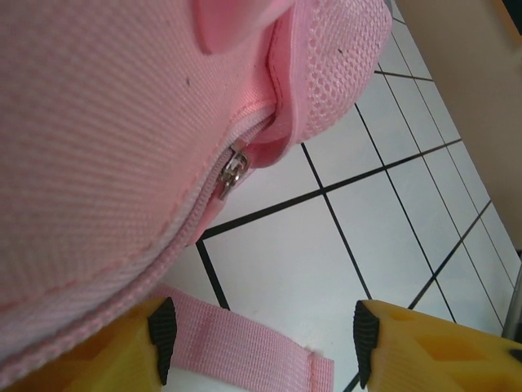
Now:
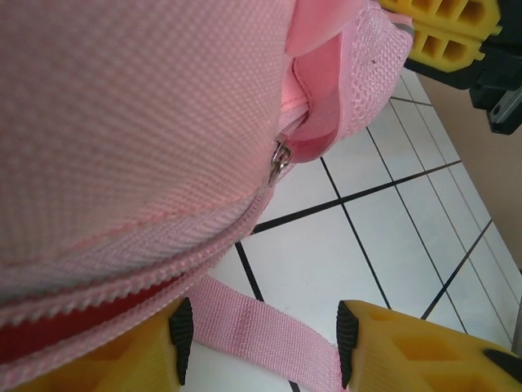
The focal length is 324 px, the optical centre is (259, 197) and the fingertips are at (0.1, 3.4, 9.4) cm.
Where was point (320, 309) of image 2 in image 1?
[295, 311]
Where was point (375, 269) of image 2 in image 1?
[358, 261]
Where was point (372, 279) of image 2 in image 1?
[354, 273]
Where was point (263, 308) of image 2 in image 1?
[225, 316]
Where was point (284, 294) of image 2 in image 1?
[253, 297]
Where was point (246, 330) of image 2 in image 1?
[205, 341]
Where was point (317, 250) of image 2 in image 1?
[294, 246]
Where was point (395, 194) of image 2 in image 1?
[386, 180]
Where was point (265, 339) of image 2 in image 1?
[226, 350]
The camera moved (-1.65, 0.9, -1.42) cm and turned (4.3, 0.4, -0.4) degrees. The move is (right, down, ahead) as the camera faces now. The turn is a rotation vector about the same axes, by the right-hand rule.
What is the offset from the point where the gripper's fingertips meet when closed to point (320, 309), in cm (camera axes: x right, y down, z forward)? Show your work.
In image 1: (295, 311)
Lens distortion: small
Without the rotation = (295, 311) rotated by (-4.3, -0.4, 0.4) degrees = (293, 339)
Parallax in y = 339 − 309 = 30 px
Pixels from centre = 339 − 197 = 142 px
Depth = (focal length × move down − pixels from centre × move ahead) / parallax = (324 × 0.9 − 142 × (-1.42)) / 30 = (291.6 − (-201.64)) / 30 = 493.24 / 30 = 16.4 cm
Right of the camera = (x − centre x) × depth / focal length = (320 − 259) × 16.4 / 324 = 3.1 cm
Down from the camera = (y − centre y) × depth / focal length = (309 − 197) × 16.4 / 324 = 5.7 cm
From the fingertips = (right, down, depth) − fingertips = (3.1, 5.7, 16.4) − (0.1, 3.4, 9.4) = (3.0, 2.3, 7.0) cm
Between the fingers? no
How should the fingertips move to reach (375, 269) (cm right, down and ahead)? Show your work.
In image 1: (358, 261)
Lens distortion: small
Without the rotation = (358, 261) rotated by (-4.3, -0.4, 0.4) degrees = (357, 287)
Parallax in x = 357 − 375 = -18 px
Pixels from centre = 357 − 259 = 98 px
Depth = (focal length × move right − pixels from centre × move ahead) / parallax = (324 × (-1.65) − 98 × (-1.42)) / (-18) = (-534.6 − (-139.16)) / (-18) = -395.44 / (-18) = 22.0 cm
Right of the camera = (x − centre x) × depth / focal length = (375 − 259) × 22.0 / 324 = 7.9 cm
Down from the camera = (y − centre y) × depth / focal length = (269 − 197) × 22.0 / 324 = 4.9 cm
From the fingertips = (right, down, depth) − fingertips = (7.9, 4.9, 22.0) − (0.1, 3.4, 9.4) = (7.8, 1.5, 12.6) cm
Between the fingers? no
